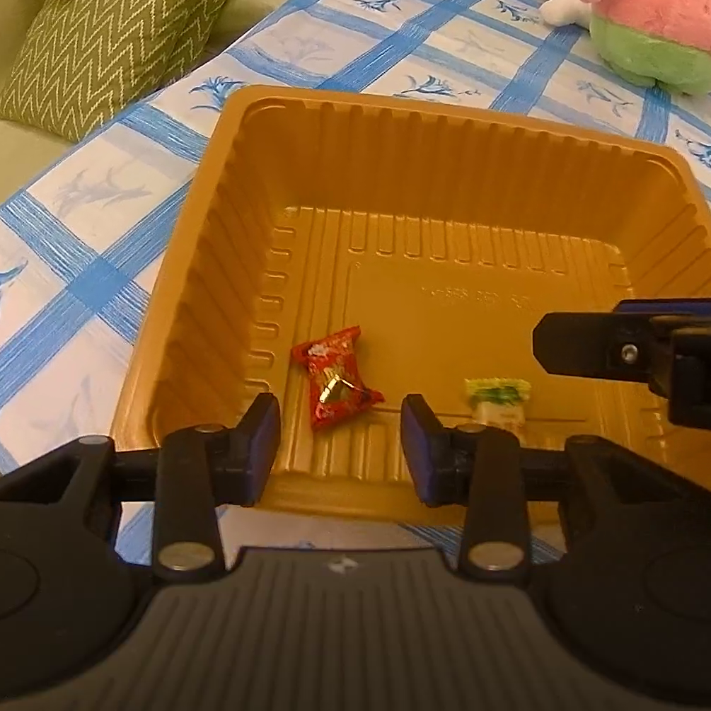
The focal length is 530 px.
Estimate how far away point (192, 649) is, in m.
0.044
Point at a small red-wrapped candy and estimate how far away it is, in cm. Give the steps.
Position in the image: (338, 392)
Opposite edges: (322, 338), (349, 416)
Size in the image = √((349 − 322)² + (416 − 338)²) = 83 px
True size ≈ 3.8 cm
Depth = focal length × true size / size in the image = 530 × 3.8 / 83 = 24.3 cm
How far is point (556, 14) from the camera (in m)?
0.483
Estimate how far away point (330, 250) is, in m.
0.292
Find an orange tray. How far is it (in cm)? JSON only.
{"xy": [432, 226], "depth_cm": 30.8}
